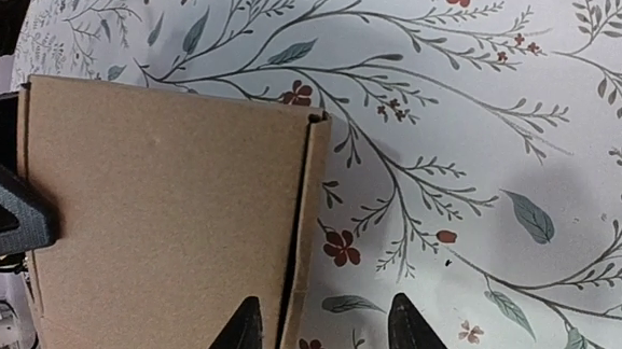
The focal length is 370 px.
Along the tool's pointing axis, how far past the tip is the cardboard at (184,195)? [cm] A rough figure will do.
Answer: ~2cm.
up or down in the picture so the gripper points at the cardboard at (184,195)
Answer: Up.
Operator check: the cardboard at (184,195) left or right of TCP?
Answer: Left.
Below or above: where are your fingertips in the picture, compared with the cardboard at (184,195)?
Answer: Below.
